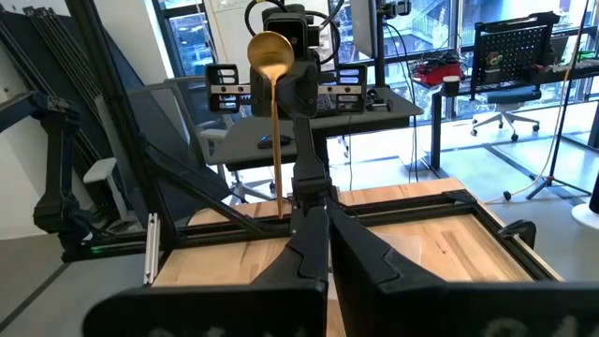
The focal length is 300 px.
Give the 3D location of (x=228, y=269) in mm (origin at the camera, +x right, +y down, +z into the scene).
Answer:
(-164, 216, 648)

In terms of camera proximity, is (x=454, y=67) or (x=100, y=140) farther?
(x=100, y=140)

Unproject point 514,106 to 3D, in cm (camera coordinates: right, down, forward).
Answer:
(229.0, -67.8, 329.2)

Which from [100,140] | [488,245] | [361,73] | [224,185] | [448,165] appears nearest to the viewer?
[361,73]

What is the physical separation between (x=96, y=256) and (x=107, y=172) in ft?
2.945

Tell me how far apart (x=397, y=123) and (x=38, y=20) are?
9.177 feet

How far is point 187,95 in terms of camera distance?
6.578 ft

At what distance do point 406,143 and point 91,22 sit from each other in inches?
123.75

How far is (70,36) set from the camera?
2.380 metres

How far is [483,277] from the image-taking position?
531 millimetres

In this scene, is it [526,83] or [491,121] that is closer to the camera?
[526,83]

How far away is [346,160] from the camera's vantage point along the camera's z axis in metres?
3.159

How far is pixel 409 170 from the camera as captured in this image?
2737mm

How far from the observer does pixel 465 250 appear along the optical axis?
0.599 meters

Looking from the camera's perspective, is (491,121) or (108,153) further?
(491,121)

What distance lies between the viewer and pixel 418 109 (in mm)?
1068

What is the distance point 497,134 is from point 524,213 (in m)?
1.522

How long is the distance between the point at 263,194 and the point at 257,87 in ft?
6.946

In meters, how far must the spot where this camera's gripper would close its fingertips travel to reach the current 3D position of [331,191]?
0.655

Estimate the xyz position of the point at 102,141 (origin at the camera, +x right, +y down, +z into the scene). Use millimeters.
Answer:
(-1715, -223, 2542)

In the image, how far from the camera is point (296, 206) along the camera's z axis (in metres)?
0.785

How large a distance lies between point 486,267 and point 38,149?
3.170 metres

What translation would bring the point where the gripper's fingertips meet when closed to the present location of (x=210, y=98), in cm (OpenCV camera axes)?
(-12.3, -10.0, 24.8)

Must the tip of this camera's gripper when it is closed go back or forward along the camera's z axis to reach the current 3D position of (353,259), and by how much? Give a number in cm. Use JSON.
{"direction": "back", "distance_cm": 3.7}

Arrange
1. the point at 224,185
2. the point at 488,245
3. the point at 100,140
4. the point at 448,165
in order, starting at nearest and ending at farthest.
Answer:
the point at 488,245, the point at 224,185, the point at 100,140, the point at 448,165

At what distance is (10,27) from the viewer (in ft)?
6.929

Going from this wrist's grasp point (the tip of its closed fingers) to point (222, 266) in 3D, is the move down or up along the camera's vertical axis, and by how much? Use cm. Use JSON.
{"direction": "down", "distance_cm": 19.5}
